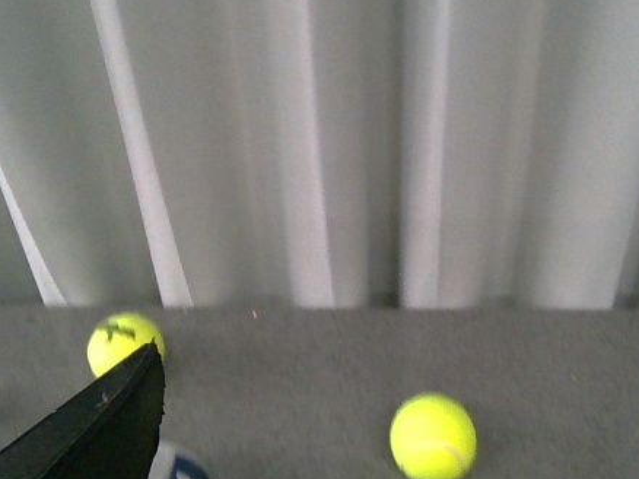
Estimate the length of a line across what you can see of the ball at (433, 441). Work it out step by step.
Real span: about 6.8 cm
Edges: (390, 441), (477, 441)
Span in pixels = 477 - 390 = 87 px
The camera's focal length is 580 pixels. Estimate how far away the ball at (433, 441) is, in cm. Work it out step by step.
Distance = focal length * real span / span in pixels = 580 * 6.8 / 87 = 45.3 cm
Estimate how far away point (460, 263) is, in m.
0.63
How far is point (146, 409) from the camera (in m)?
0.09
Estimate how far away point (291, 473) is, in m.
0.48
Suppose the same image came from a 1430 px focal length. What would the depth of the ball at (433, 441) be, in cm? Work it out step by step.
Distance = focal length * real span / span in pixels = 1430 * 6.8 / 87 = 111.8 cm
